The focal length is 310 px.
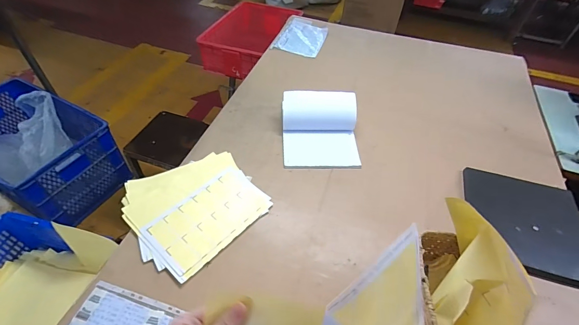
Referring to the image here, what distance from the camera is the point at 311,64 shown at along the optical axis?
4.389ft

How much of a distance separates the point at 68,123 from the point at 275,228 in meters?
1.291

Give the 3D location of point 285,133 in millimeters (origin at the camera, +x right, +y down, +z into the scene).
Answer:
(-15, -99, 1047)

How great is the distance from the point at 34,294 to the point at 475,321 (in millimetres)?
1085

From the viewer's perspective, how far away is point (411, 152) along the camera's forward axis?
105.5 cm

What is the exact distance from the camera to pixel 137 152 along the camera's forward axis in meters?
1.273

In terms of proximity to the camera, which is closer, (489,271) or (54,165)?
(489,271)

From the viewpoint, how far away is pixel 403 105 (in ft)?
3.920

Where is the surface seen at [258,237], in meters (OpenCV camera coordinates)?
(-0.083, 0.196, 0.811)

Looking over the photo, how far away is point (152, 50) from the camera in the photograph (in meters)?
2.398

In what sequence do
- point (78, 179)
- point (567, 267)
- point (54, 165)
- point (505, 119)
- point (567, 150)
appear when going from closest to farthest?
point (567, 267)
point (567, 150)
point (505, 119)
point (54, 165)
point (78, 179)

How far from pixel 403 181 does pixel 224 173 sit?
1.858 ft

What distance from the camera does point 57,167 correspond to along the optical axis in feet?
4.282

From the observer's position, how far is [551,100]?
1205 mm

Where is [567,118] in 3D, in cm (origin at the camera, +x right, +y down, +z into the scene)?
(103.1, -16.3, 114.5)

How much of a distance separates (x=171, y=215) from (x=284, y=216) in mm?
303

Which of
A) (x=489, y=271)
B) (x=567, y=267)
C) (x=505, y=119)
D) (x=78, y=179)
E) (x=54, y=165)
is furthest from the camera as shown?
(x=78, y=179)

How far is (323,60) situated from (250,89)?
38.0 cm

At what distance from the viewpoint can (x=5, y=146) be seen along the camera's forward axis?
1.483 meters

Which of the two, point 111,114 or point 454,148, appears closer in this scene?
point 454,148

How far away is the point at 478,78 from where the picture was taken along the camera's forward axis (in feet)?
4.269

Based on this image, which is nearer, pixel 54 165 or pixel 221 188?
pixel 221 188

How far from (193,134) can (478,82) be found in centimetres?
123.1
